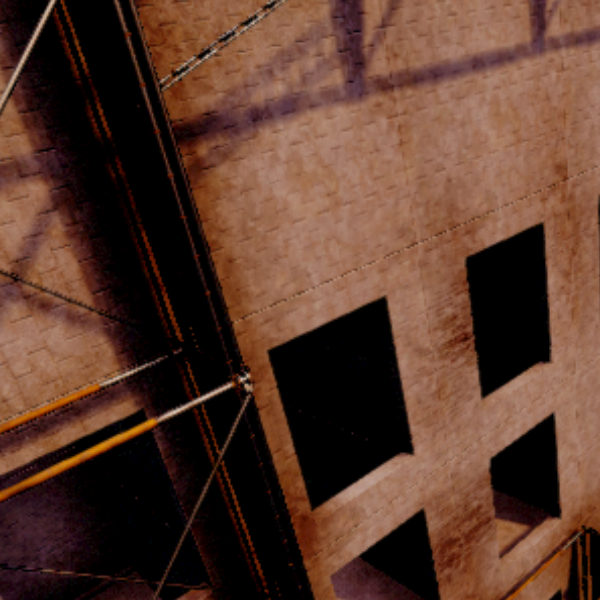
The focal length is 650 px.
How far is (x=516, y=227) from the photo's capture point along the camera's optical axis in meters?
11.4

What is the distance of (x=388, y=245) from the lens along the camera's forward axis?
9759 millimetres

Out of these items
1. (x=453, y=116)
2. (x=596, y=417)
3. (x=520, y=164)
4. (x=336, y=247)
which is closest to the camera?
(x=336, y=247)

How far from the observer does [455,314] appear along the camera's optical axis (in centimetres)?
1079

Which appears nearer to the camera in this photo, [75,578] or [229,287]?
[229,287]

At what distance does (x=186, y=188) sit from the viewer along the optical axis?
600 centimetres

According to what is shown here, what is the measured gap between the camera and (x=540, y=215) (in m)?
11.8

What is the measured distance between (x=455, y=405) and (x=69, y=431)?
6506 millimetres

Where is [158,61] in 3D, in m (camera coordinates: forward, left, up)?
(7.60, 1.43, 2.43)

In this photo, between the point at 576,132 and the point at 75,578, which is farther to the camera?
the point at 75,578

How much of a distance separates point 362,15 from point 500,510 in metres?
11.6

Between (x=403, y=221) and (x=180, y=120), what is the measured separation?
361cm

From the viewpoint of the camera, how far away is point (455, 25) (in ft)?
32.9

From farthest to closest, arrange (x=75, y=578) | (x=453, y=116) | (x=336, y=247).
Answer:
(x=75, y=578), (x=453, y=116), (x=336, y=247)

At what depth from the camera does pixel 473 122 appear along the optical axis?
10478 millimetres

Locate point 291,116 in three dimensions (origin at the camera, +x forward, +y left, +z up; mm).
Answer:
(8597, 39, 2191)

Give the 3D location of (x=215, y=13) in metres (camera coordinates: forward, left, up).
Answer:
(7.91, 0.86, 3.05)

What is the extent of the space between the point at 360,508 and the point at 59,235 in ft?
19.7

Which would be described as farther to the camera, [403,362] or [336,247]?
[403,362]

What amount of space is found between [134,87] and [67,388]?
10.5 feet

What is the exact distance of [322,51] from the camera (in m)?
8.76

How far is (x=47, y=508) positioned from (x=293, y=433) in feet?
19.8

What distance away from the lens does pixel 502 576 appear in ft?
41.7
